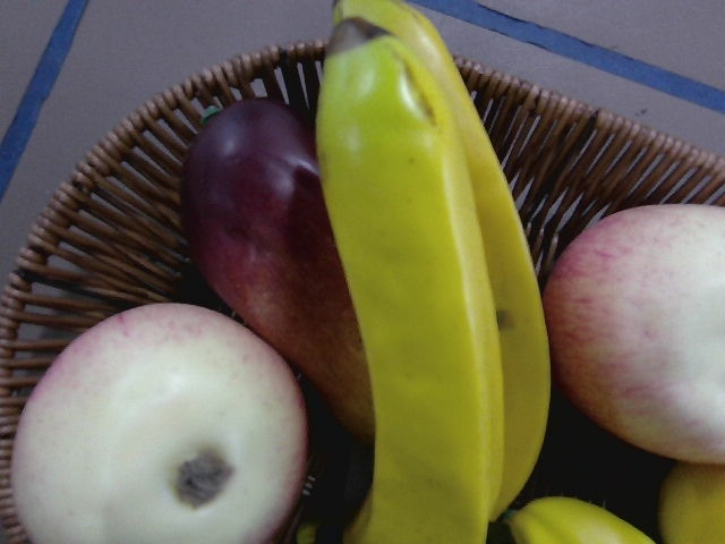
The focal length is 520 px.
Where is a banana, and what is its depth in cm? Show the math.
Pixel: (397, 186)
Edge pixels: (349, 285), (488, 276)
Size in the image = √((488 - 349)² + (285 - 276)²) = 139 px
Real size ≈ 2.6 cm
Depth = focal length × real size / size in the image = 520 × 2.6 / 139 = 9.7 cm
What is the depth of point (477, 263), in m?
0.10
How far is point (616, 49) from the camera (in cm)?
22.7
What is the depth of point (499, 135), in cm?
19.0
